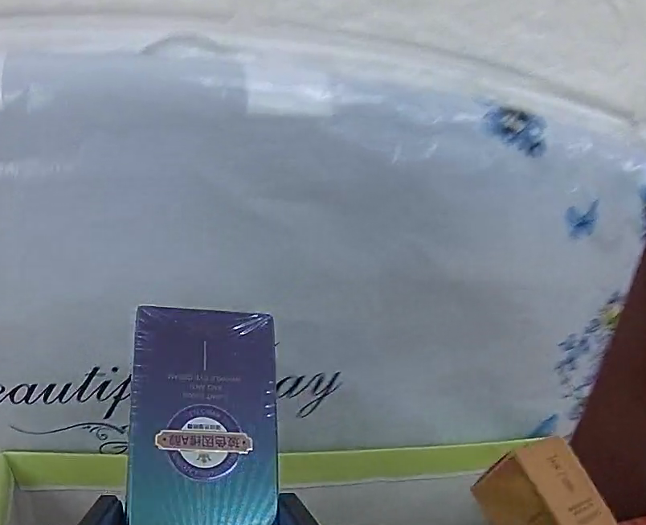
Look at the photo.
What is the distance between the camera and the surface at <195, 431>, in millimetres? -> 138 millimetres.
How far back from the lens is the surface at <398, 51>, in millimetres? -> 224 millimetres.
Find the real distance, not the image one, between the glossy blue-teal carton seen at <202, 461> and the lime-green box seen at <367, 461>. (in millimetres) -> 146 millimetres.
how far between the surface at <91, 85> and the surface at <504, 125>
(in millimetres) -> 152 millimetres.
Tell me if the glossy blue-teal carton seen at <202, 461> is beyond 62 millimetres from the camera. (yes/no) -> Yes.
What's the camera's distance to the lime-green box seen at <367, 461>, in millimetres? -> 264 millimetres.
